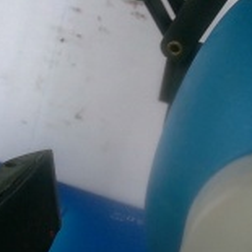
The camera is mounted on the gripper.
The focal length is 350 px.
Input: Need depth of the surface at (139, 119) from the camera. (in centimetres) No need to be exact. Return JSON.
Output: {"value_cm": 36}
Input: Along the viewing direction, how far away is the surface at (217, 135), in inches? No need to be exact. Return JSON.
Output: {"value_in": 3}
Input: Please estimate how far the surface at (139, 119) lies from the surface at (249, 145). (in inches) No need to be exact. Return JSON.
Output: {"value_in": 12}
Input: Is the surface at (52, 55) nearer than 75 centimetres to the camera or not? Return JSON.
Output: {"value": true}
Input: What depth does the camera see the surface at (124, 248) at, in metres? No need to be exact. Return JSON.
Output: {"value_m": 0.31}
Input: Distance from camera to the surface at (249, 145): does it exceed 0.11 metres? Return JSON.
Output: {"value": false}
